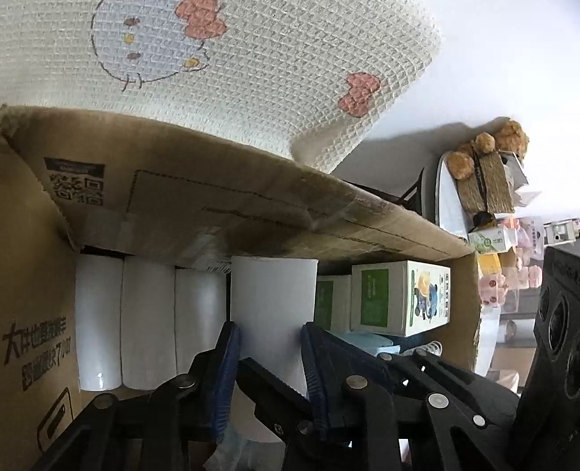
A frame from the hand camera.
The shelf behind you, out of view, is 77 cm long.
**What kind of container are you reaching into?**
I'm reaching into an open brown cardboard box.

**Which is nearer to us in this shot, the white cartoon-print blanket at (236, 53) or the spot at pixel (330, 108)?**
The white cartoon-print blanket at (236, 53).

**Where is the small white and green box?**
It is inside the larger carton, to the right of the white object between my fingers.

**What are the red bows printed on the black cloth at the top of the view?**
The cloth is white, not black.

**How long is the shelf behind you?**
77 cm

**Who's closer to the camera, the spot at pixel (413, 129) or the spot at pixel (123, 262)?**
The spot at pixel (123, 262).

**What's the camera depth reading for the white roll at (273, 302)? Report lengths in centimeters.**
11.1cm.

